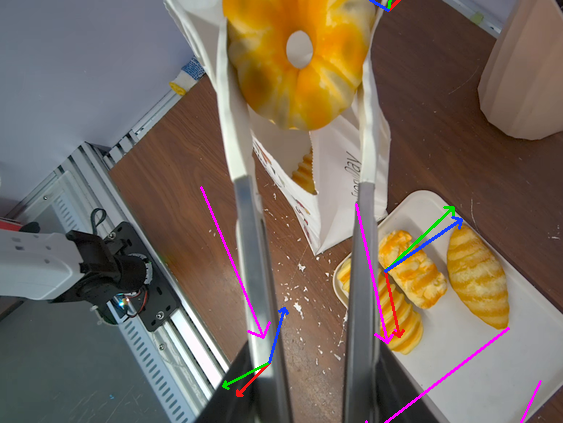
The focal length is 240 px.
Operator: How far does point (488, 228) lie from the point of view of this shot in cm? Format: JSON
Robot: {"estimate_cm": 36.0}
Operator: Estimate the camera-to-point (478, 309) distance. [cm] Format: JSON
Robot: {"estimate_cm": 32.0}
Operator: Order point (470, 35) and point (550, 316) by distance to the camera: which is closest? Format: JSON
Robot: {"estimate": "point (550, 316)"}
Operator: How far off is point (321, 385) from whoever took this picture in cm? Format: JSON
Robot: {"estimate_cm": 37.0}
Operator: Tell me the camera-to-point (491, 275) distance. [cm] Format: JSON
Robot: {"estimate_cm": 31.2}
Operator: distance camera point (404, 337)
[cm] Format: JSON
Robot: {"estimate_cm": 33.8}
